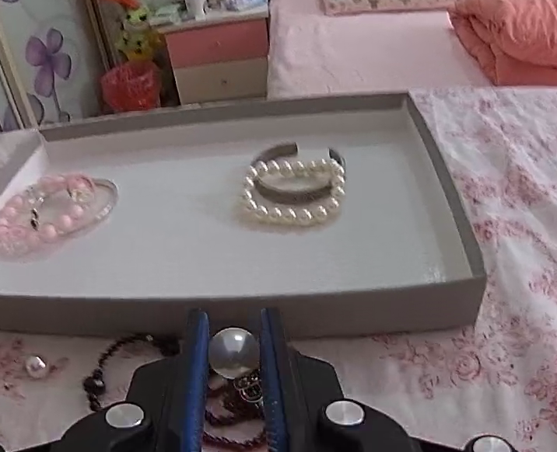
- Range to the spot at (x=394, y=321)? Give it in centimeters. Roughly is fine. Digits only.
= 22
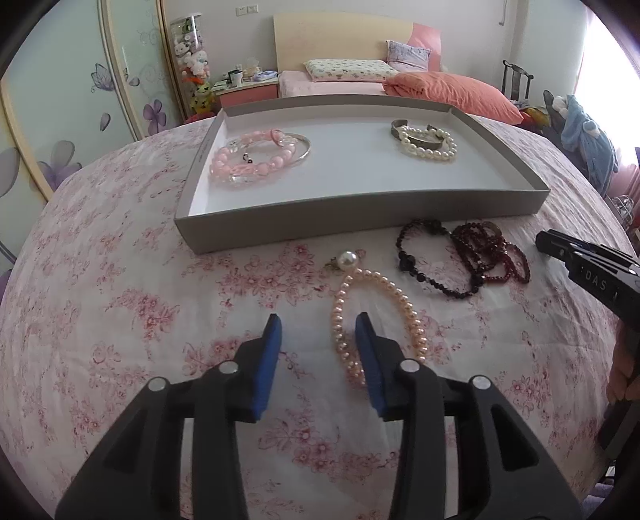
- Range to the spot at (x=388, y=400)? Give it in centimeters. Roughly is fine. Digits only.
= 6
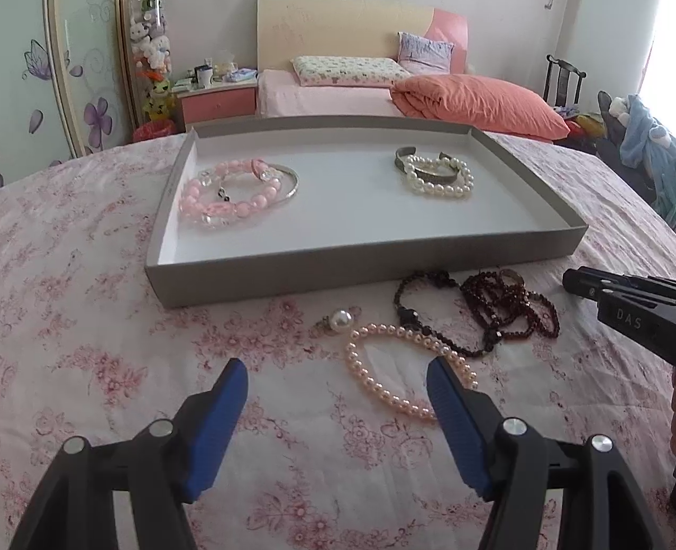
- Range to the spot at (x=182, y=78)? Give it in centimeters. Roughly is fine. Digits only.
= 165
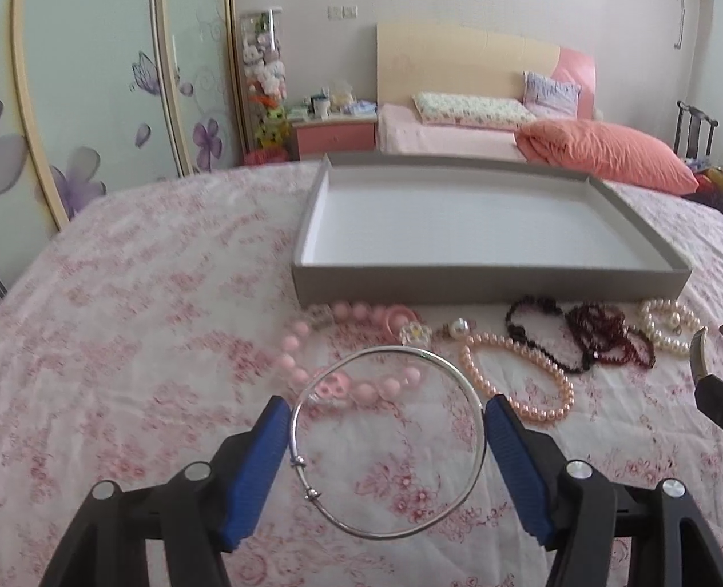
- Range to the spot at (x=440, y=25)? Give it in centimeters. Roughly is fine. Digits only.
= 162
